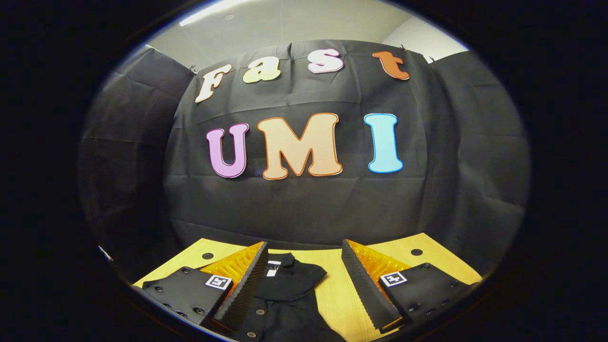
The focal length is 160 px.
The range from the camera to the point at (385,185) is 0.62 m.
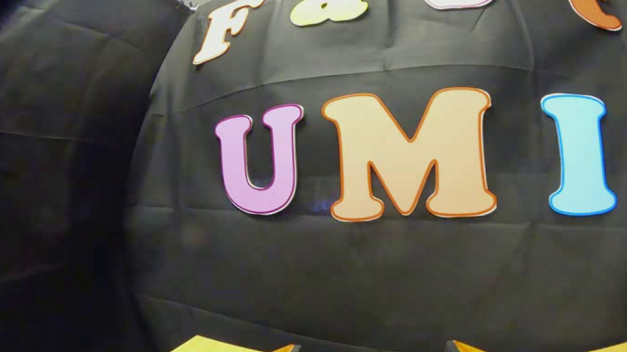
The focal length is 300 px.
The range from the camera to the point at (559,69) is 0.49 m.
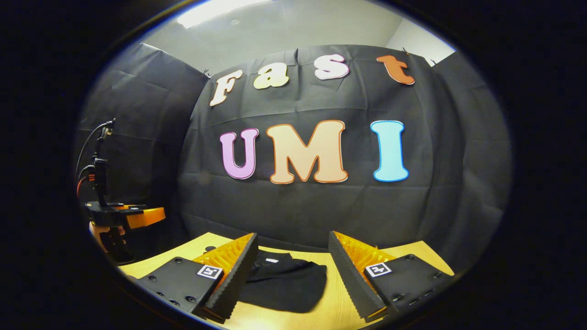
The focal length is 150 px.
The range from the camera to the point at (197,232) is 0.91 m.
